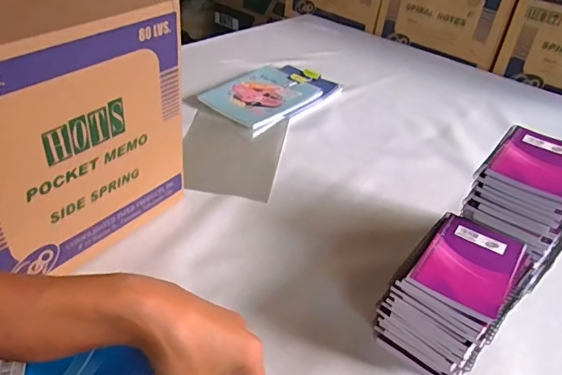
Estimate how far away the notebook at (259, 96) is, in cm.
94.6
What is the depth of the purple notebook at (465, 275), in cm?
47.0
